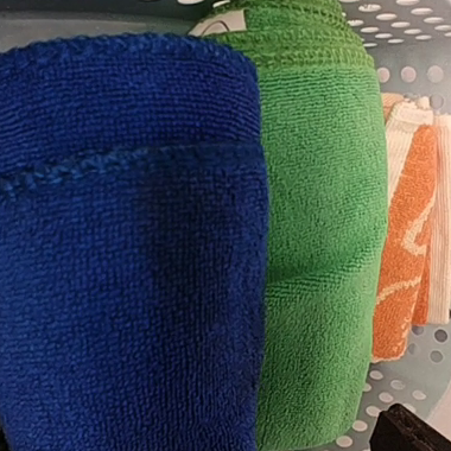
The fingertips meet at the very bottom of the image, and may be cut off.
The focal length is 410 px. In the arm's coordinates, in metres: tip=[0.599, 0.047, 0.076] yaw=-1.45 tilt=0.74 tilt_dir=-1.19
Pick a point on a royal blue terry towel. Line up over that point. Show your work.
Royal blue terry towel: at (99, 220)
Spot straight below the gripper: (212, 436)
Error right in the picture ≈ -0.024 m
Error up in the picture ≈ 0.061 m
Picture right, in the arm's axes = (cos(yaw), sin(yaw)) = (cos(-1.45), sin(-1.45)) = (0.121, -0.993)
Picture up, in the arm's axes = (-sin(yaw), cos(yaw)) = (0.993, 0.121)
Move = error right × picture right + error up × picture up = -0.024 × (0.121, -0.993) + 0.061 × (0.993, 0.121) = (0.058, 0.031) m
Target = tip + move = (0.599, 0.047) + (0.058, 0.031) = (0.657, 0.078) m
Distance to move = √(0.058² + 0.031²) = 0.066 m
Lined up before the move (within 0.02 m)? 0.066 ≥ 0.02, so no
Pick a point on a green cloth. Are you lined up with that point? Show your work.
Green cloth: at (322, 137)
Spot straight below the gripper: (212, 436)
Error right in the picture ≈ 0.055 m
Error up in the picture ≈ 0.070 m
Picture right, in the arm's axes = (cos(yaw), sin(yaw)) = (cos(-1.45), sin(-1.45)) = (0.121, -0.993)
Picture up, in the arm's axes = (-sin(yaw), cos(yaw)) = (0.993, 0.121)
Move = error right × picture right + error up × picture up = 0.055 × (0.121, -0.993) + 0.070 × (0.993, 0.121) = (0.076, -0.046) m
Target = tip + move = (0.599, 0.047) + (0.076, -0.046) = (0.675, 0.001) m
Distance to move = √(0.076² + (-0.046)²) = 0.089 m
Lined up (within 0.02 m)? 0.089 ≥ 0.02, so no
